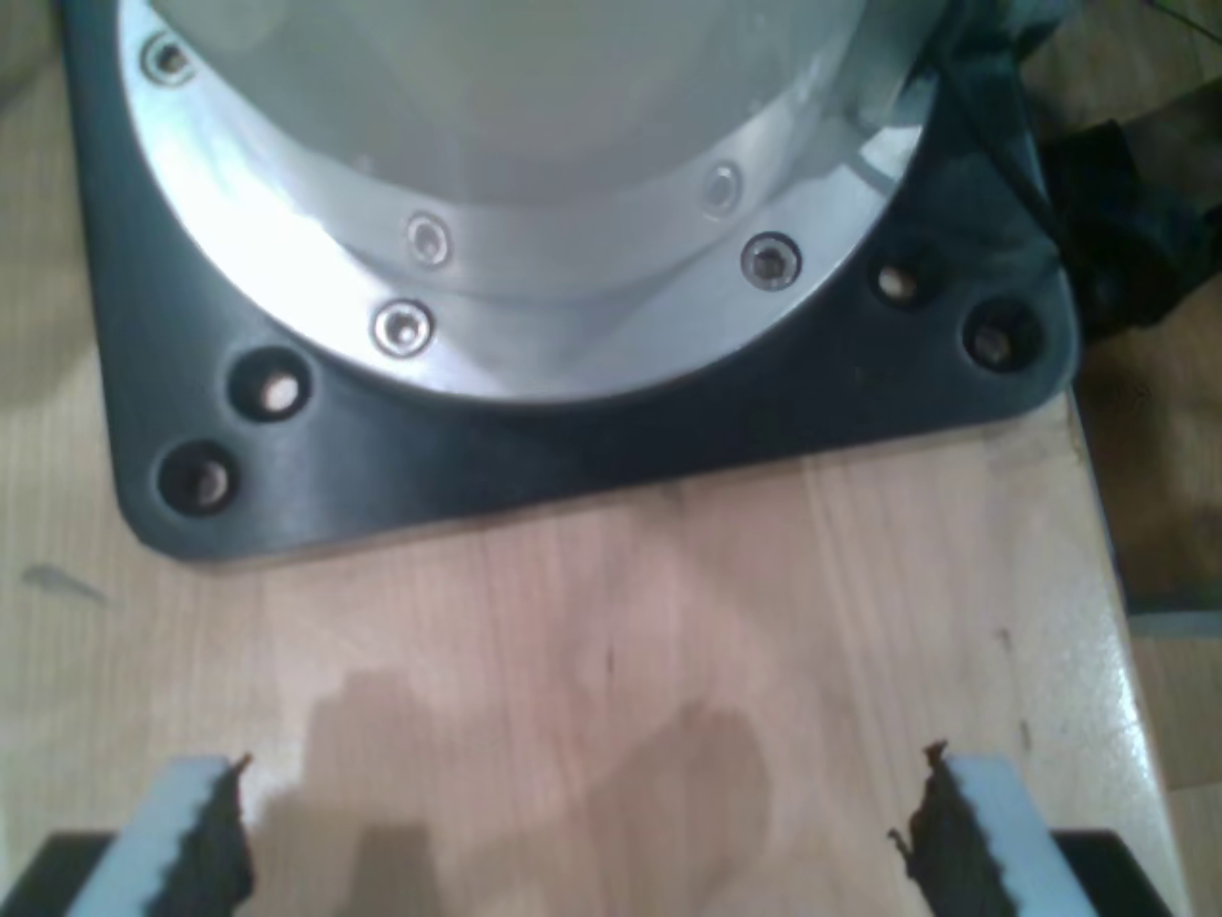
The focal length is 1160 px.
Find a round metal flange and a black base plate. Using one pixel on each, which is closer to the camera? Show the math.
Round metal flange: pixel (541, 316), depth ≈ 13.9 cm
Black base plate: pixel (371, 459), depth ≈ 17.7 cm
Depths: 13.9 < 17.7
Answer: round metal flange
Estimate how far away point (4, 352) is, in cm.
18.3
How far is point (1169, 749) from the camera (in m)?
0.893
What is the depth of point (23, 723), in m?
0.176
